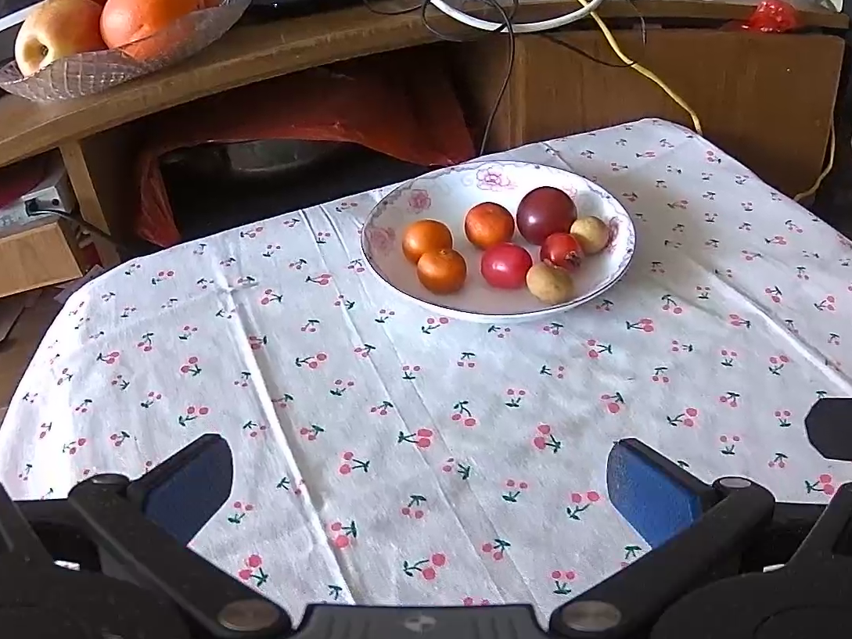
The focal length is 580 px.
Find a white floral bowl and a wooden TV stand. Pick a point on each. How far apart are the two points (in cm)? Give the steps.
White floral bowl: at (443, 195), depth ~ 44.4 cm
Wooden TV stand: at (760, 94), depth ~ 53.7 cm
Gap in the image plane ~ 39.3 cm
Depth gap = 53.7 - 44.4 = 9.3 cm
Straight-line distance = sqrt(gap in the image plane**2 + depth gap**2) = sqrt(39.3**2 + 9.3**2) = 40.4 cm
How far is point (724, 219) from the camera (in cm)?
41.7
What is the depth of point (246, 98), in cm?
54.7
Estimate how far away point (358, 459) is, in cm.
28.9
